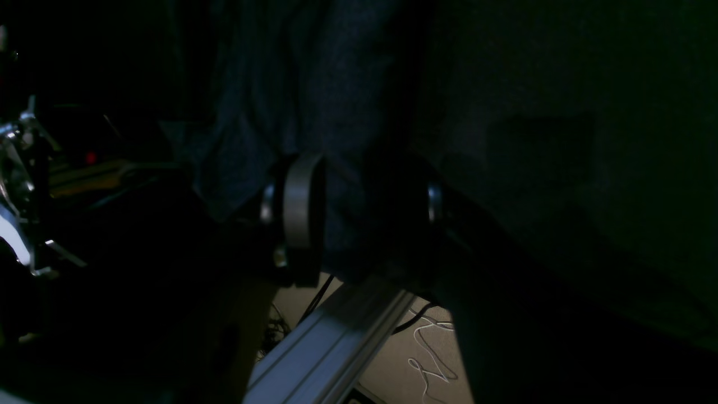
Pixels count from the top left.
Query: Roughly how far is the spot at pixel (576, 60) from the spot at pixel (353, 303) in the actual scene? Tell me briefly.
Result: Roughly 0.269m.
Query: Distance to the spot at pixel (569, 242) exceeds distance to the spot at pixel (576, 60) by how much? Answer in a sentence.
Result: The spot at pixel (569, 242) is 0.027m farther back.
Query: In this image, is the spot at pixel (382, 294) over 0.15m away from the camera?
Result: Yep.
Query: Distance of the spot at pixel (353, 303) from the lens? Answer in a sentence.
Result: That's 0.318m.
